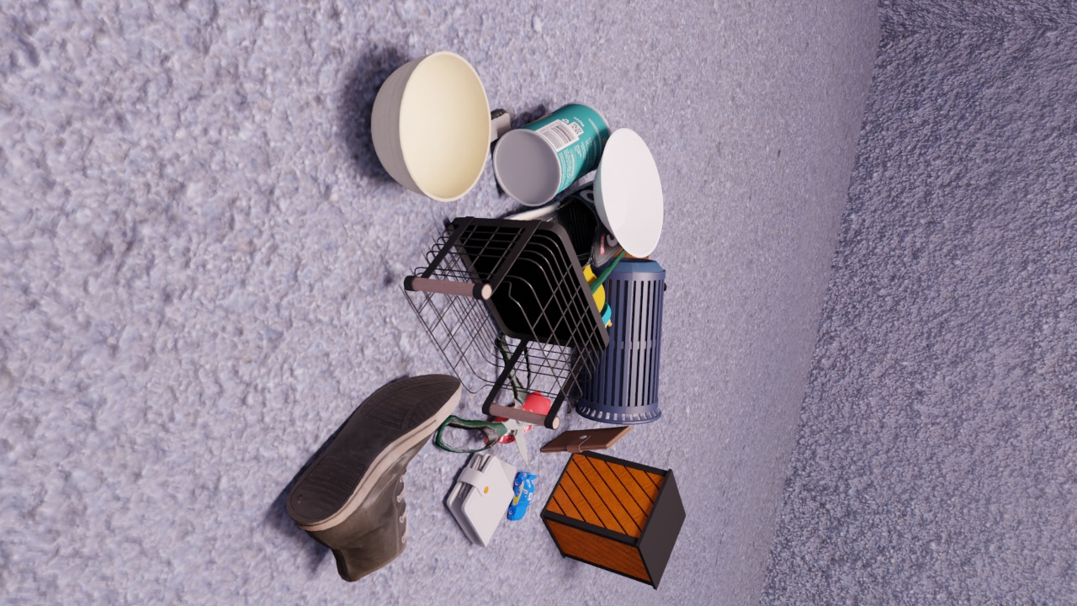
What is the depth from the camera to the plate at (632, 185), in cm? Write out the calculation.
Edge pixels: (619, 128), (638, 258)
Physical size parallel to the image plane ~ 17.8 cm
Size in the image = sqrt((638 - 619)**2 + (258 - 128)**2) = 131 px
Focal length ~ 770 px
Distance from the camera = focal length * physical size / size in the image = 770 * 17.8 / 131 = 104.6 cm
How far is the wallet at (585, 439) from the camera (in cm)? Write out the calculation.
Edge pixels: (540, 450), (630, 427)
Physical size parallel to the image plane ~ 14.4 cm
Size in the image = sqrt((630 - 540)**2 + (450 - 427)**2) = 93 px
Distance from the camera = focal length * physical size / size in the image = 770 * 14.4 / 93 = 119.2 cm
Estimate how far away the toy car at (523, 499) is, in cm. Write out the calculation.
Edge pixels: (527, 471), (517, 521)
Physical size parallel to the image plane ~ 7.5 cm
Size in the image = sqrt((527 - 517)**2 + (521 - 471)**2) = 51 px
Distance from the camera = focal length * physical size / size in the image = 770 * 7.5 / 51 = 113.2 cm
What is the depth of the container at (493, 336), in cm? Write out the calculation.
Edge pixels: (446, 225), (562, 420)
Physical size parallel to the image plane ~ 26.8 cm
Size in the image = sqrt((562 - 446)**2 + (420 - 225)**2) = 227 px
Distance from the camera = focal length * physical size / size in the image = 770 * 26.8 / 227 = 90.9 cm
